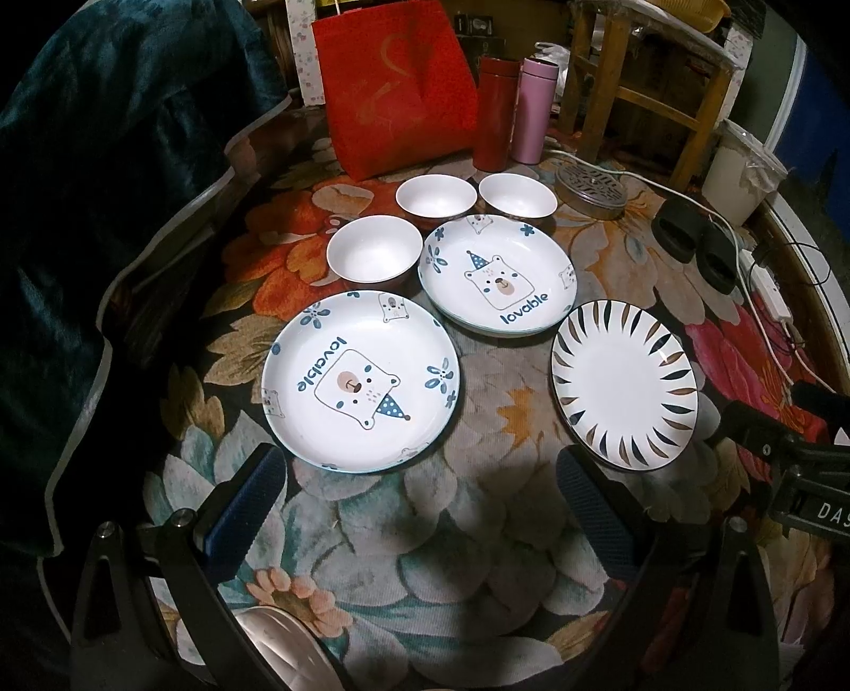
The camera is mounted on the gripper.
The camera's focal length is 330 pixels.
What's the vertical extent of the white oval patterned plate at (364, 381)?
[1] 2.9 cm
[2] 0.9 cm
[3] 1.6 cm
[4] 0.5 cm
1

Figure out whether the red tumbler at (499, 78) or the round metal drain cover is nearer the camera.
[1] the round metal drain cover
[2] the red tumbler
2

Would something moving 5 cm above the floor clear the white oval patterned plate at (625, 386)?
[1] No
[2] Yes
2

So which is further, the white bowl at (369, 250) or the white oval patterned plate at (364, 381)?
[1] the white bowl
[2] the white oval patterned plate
1

